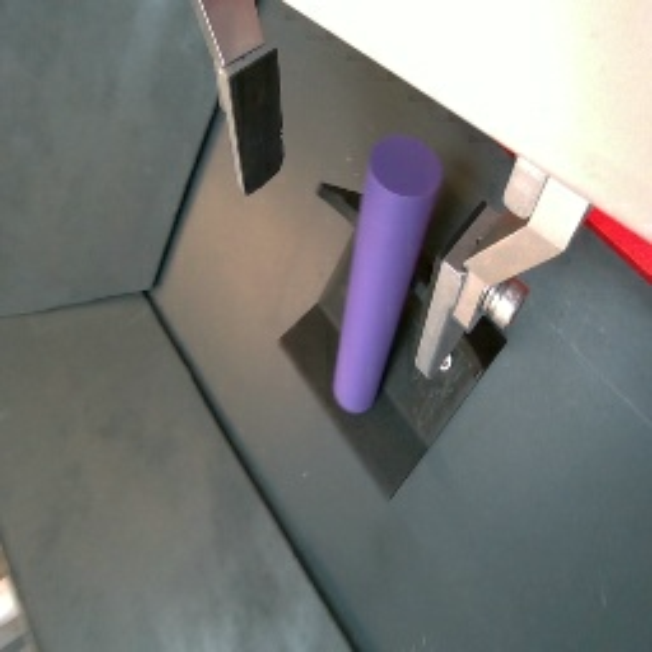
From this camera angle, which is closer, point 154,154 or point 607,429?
point 607,429

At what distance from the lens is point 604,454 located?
9.11 inches

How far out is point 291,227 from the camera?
1.109 feet

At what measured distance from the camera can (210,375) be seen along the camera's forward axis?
0.41 metres

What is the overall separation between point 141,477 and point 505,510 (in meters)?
0.32

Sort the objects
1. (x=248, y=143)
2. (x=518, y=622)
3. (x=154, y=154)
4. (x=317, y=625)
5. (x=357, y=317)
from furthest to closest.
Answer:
(x=154, y=154) > (x=317, y=625) > (x=518, y=622) > (x=357, y=317) > (x=248, y=143)

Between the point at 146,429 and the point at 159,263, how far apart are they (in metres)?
0.13

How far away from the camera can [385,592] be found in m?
0.32

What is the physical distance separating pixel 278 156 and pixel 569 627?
0.28 m

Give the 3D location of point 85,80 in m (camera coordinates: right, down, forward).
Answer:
(-0.207, -0.164, 0.349)

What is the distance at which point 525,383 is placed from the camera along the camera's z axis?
9.88 inches

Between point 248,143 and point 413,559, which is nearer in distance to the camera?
point 248,143

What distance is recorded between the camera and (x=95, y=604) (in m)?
0.34

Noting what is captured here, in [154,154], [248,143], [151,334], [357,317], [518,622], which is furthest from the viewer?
[151,334]

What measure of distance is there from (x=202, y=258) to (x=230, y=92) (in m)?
0.28

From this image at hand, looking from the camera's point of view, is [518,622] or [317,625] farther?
[317,625]

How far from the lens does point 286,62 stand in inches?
12.85

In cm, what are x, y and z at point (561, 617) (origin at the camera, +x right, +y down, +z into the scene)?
(15.5, 14.0, 25.1)

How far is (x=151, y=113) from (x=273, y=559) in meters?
0.32

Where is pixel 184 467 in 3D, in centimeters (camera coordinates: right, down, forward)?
(-12.9, 10.3, 38.2)

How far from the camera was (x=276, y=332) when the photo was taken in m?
0.36

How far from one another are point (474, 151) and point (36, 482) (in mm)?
441

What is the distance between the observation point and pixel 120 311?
1.453ft
